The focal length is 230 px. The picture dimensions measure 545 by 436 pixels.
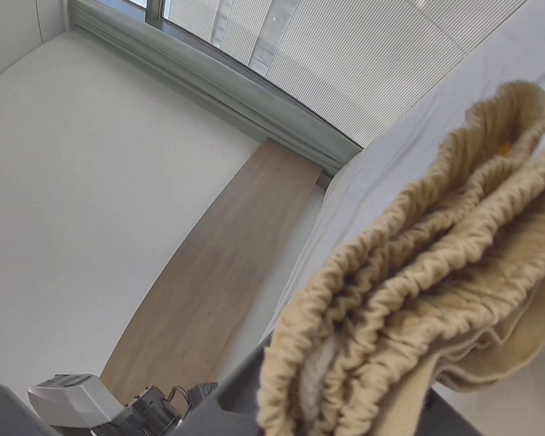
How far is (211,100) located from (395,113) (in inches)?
41.67

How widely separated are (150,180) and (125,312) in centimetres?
62.0

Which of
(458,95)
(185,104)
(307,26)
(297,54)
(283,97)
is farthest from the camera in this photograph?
(185,104)

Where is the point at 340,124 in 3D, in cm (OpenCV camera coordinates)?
(37.6, -53.9, 124.1)

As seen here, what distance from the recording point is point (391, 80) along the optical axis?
90.3cm

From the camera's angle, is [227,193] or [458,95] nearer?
[458,95]

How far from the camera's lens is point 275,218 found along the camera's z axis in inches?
46.63

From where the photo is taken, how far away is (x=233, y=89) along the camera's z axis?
1.178 m

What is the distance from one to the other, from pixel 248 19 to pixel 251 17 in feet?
0.081

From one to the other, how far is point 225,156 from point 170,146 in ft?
1.024

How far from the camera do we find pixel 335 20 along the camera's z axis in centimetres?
83.1

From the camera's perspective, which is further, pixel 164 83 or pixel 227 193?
pixel 164 83

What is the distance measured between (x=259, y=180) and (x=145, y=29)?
1181mm

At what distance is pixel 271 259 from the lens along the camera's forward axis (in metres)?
1.088

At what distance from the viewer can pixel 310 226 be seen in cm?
124.4

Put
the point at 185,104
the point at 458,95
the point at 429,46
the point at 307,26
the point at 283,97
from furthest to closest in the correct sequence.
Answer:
the point at 185,104, the point at 283,97, the point at 307,26, the point at 429,46, the point at 458,95

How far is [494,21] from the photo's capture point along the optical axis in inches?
17.74

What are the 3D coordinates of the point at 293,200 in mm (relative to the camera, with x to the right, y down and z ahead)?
(112, -94, 1252)

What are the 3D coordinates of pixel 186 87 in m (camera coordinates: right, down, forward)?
(-0.560, -0.785, 1.323)

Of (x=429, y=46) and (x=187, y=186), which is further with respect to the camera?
(x=187, y=186)

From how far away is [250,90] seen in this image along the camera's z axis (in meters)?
1.159

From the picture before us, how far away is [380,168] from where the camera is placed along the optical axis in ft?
2.515

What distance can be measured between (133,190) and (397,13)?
1.432 metres
